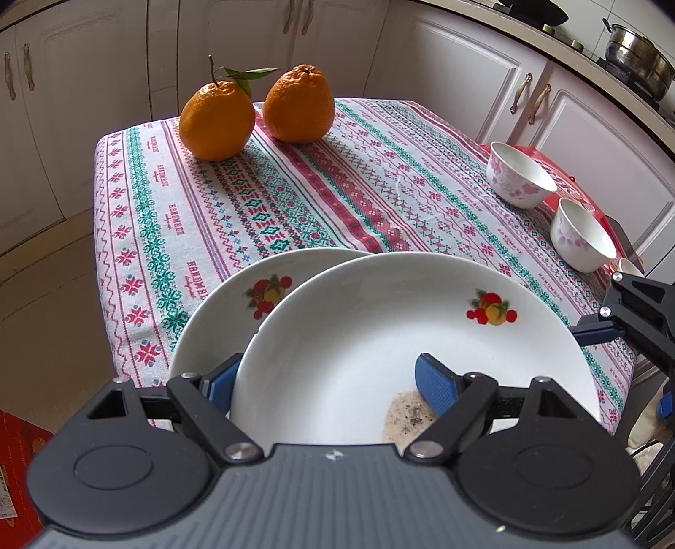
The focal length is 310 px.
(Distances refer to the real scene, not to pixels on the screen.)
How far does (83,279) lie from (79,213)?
0.722ft

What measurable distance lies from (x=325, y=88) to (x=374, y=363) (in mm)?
284

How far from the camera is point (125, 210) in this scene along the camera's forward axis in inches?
8.85

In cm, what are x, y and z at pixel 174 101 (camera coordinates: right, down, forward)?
(-47.5, -54.0, 72.9)

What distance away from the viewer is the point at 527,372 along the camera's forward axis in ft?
0.49

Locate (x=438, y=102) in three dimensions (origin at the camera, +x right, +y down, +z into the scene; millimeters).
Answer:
(357, -618, 904)

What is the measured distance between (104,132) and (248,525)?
100.4cm

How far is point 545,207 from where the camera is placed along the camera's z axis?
397 millimetres

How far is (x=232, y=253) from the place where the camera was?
22.5 cm

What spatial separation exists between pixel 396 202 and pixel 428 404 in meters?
0.22

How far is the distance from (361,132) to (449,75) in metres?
0.72

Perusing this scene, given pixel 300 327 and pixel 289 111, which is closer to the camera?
pixel 300 327

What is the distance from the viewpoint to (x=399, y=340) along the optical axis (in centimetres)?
16.5

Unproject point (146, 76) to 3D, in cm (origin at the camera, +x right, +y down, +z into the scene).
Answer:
(-51.8, -57.1, 60.7)

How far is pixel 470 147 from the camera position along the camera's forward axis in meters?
0.46

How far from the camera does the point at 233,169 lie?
0.936ft

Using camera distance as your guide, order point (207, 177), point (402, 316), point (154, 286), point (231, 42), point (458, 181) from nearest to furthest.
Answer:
point (402, 316)
point (154, 286)
point (207, 177)
point (458, 181)
point (231, 42)

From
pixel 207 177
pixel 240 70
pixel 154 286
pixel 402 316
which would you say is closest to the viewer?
pixel 402 316

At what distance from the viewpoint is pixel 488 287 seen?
16.6 cm

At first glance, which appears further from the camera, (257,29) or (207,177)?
(257,29)

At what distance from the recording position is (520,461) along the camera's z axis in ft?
0.16

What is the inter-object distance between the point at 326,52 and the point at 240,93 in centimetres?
89.5

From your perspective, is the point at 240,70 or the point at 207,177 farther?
the point at 240,70
